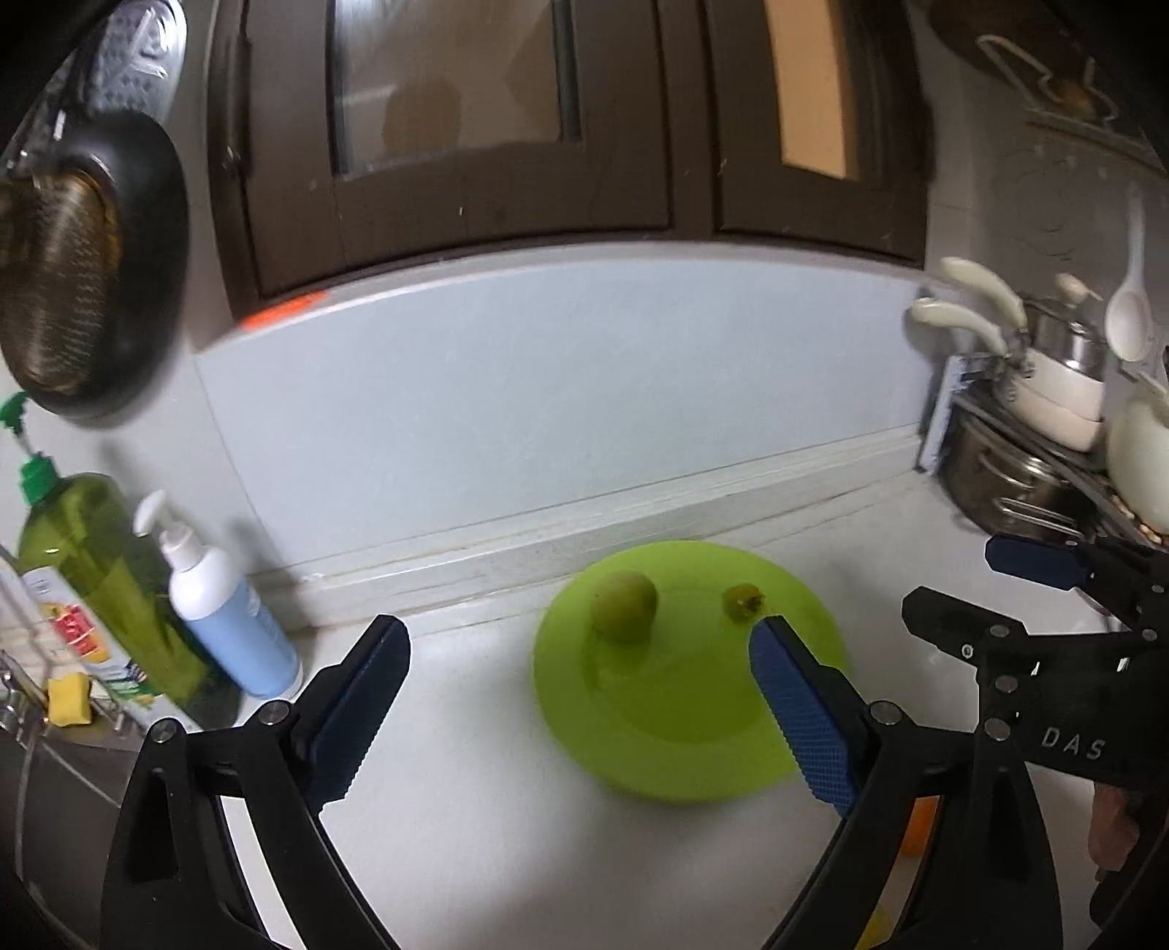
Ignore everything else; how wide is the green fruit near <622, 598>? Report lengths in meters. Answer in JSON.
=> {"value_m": 0.044}
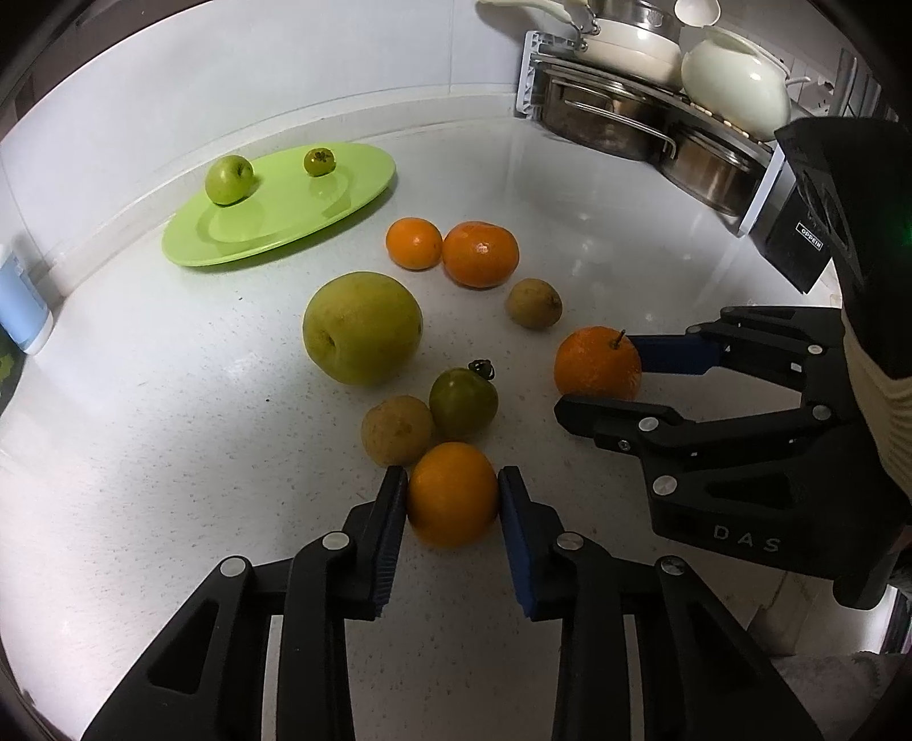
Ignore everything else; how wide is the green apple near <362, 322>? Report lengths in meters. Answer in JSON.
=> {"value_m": 0.048}
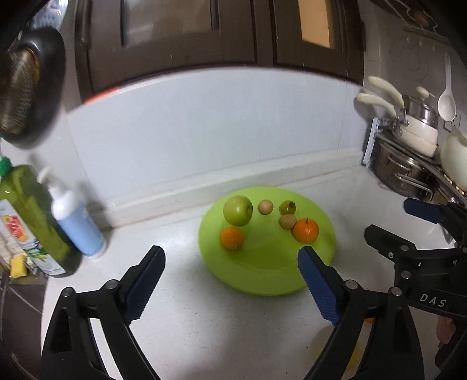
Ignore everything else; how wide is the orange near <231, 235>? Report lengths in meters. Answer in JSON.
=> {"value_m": 0.034}
